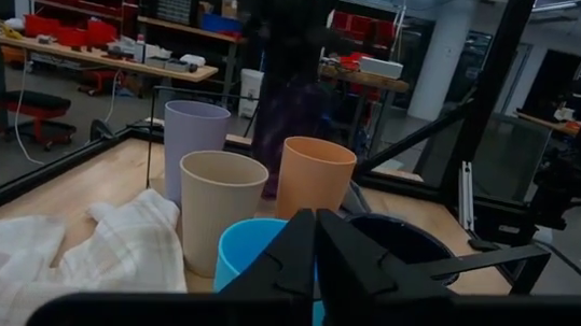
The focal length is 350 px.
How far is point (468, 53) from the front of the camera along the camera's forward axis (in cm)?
485.5

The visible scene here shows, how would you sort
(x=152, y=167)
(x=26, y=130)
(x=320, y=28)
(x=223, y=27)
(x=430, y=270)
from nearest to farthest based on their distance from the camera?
(x=430, y=270)
(x=320, y=28)
(x=152, y=167)
(x=26, y=130)
(x=223, y=27)

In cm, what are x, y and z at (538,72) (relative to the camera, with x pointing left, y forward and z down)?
(-353.6, 496.6, -129.0)

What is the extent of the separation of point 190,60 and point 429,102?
3696mm

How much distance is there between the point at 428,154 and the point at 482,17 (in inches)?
164.31

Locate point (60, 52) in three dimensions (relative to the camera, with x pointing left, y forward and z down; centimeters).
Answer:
(142.3, 214.5, -68.8)

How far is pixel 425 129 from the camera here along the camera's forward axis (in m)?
0.772

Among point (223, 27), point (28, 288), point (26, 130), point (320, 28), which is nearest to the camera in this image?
point (28, 288)

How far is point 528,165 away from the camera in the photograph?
1.521 metres

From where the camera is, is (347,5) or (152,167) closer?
(152,167)

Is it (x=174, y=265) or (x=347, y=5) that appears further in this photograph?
(x=347, y=5)

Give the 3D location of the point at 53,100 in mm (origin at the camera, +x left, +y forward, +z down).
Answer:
(1844, 2687, -486)

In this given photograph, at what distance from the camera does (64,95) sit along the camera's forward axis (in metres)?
3.734

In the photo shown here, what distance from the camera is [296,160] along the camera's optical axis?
34.2cm

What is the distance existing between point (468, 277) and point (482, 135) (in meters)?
0.351

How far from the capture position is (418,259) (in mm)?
322

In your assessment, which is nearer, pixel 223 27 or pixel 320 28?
pixel 320 28

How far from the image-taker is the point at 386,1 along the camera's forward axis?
15.737 feet

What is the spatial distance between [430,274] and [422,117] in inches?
210.87

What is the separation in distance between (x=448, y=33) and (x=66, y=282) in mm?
5497

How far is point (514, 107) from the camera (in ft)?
16.676

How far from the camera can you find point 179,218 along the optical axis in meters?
0.436

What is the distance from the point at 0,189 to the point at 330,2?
0.504 meters
